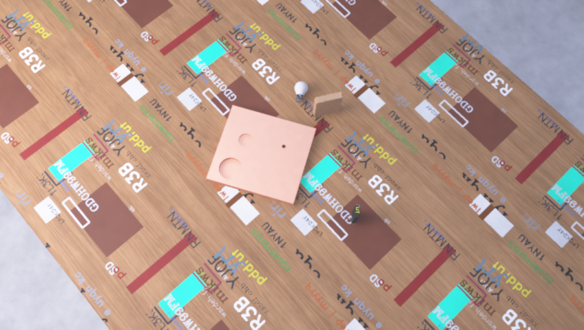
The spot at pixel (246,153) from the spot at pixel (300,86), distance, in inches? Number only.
6
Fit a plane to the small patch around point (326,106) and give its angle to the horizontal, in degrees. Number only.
90
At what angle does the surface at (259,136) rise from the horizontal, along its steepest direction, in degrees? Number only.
0
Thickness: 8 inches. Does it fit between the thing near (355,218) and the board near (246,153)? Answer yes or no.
No.
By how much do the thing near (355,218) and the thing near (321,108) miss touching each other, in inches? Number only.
7
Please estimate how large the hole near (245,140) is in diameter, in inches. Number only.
1
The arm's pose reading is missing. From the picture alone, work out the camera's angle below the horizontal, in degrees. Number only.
72
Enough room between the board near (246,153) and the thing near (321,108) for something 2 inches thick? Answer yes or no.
No.
